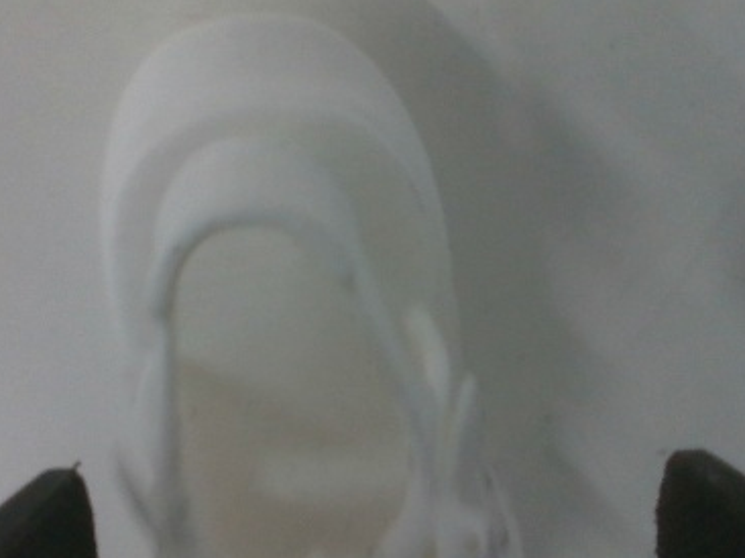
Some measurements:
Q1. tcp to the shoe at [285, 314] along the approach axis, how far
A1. Estimated 3.4 centimeters.

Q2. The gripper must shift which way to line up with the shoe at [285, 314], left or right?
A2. left

